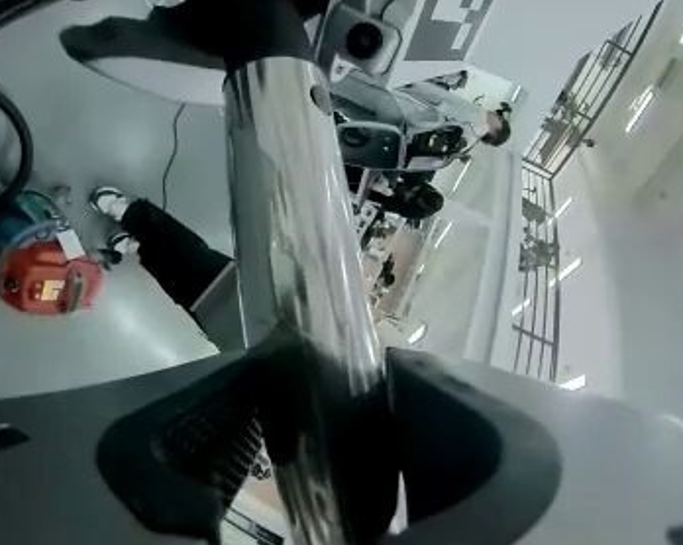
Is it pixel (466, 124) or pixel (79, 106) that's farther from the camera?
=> Pixel (466, 124) is further away.
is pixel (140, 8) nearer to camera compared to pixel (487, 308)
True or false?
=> True
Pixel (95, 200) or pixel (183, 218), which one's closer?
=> Pixel (95, 200) is nearer.
